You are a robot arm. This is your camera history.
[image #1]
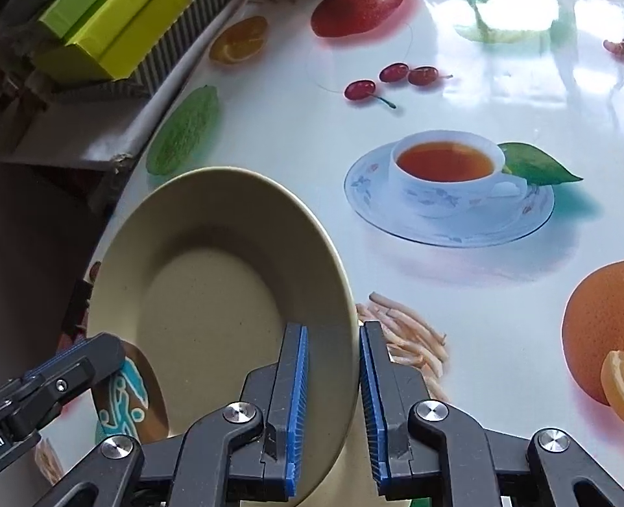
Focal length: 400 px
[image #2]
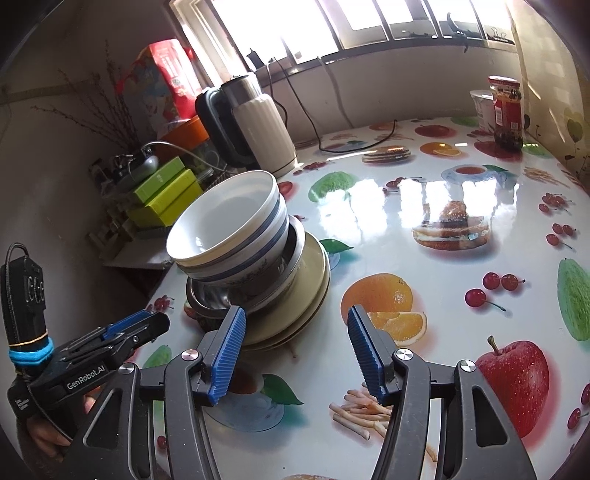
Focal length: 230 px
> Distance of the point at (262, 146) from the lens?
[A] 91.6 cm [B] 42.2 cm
B
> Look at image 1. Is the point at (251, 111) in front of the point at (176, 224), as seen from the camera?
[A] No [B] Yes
A
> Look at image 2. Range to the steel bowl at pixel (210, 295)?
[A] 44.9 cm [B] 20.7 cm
B
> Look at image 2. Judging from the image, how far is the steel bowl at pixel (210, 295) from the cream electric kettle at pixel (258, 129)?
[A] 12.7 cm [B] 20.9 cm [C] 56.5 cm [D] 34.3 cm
D
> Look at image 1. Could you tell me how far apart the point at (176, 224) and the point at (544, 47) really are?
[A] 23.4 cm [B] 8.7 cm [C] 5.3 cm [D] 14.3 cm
A
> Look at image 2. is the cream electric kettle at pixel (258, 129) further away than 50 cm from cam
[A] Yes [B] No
B
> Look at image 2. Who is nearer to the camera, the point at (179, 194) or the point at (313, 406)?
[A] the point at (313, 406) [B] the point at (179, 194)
A
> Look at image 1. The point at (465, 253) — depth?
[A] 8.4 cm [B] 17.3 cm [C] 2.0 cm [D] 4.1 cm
B
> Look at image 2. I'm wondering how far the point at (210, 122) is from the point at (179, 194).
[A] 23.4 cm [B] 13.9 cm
A
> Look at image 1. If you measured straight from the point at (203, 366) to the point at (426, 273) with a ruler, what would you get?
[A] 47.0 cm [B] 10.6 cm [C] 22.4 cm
B
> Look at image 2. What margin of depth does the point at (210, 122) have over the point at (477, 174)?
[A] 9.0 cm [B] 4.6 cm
A
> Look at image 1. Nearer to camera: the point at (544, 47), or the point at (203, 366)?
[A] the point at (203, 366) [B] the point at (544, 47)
A
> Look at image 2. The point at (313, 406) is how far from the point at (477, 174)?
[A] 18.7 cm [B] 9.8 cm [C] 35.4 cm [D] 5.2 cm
C
